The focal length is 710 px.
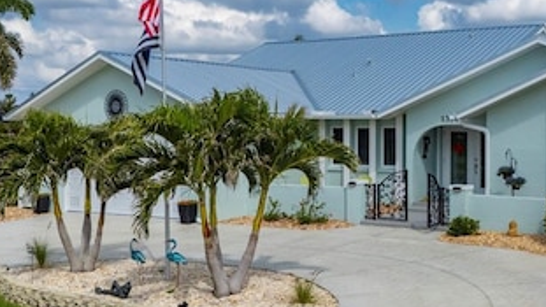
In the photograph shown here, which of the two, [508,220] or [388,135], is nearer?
[508,220]

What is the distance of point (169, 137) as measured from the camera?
11124 mm

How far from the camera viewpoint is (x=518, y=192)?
1702 cm

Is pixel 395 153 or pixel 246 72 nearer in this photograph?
pixel 395 153

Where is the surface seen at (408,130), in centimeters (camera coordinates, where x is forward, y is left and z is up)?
(2091, -403, 68)

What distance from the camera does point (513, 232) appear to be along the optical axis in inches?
617

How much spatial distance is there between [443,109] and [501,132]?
3234mm

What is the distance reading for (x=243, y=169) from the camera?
1114 centimetres

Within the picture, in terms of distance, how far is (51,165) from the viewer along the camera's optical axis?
13106 millimetres

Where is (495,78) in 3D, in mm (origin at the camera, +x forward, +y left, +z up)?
(19557, -6304, 2137)

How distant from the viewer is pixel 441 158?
71.4ft

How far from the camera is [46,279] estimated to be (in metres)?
13.3

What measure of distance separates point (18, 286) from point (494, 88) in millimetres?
13175

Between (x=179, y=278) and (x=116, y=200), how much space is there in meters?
10.9

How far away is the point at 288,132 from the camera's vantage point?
434 inches

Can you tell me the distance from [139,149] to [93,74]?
1297 cm

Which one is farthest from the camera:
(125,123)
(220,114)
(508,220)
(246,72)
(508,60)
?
(246,72)

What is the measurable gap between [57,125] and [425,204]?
37.3 feet

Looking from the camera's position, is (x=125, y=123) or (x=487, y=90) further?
(x=487, y=90)

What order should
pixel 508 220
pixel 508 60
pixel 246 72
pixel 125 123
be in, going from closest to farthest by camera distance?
1. pixel 125 123
2. pixel 508 220
3. pixel 508 60
4. pixel 246 72

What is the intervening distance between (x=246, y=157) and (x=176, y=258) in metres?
1.96

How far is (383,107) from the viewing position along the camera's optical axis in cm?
2129

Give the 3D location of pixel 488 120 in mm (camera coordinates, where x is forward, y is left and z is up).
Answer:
(17347, -5403, 834)
